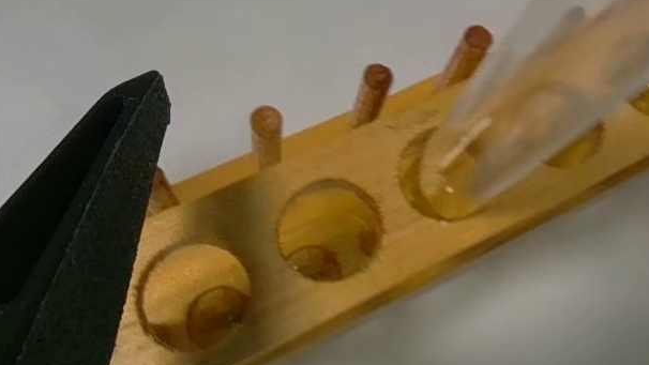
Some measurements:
Prompt: Judging from the image, how far is the surface at (566, 164) from the surface at (190, 191) (centimeters)? Tell me briefly.
Response: Around 11.9 centimeters, point to point.

Prompt: the depth at the surface at (144, 287) (centimeters)? Answer in a sentence.
Response: Its depth is about 14.2 centimeters.

Prompt: How far is the surface at (587, 221) from me, looking through this camera (centimeters)? Tell me briefly.
Response: Depth: 24.0 centimeters.

